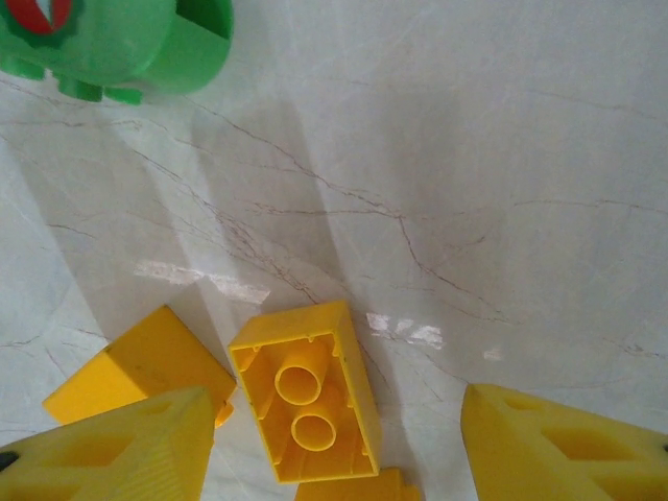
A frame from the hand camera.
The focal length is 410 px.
**how far to the upturned yellow brick at (303, 402) from the fingertips
Reply in plain English.**
Distance from the claw tips to the upturned yellow brick at (303, 402) is estimated at 1.1 inches.

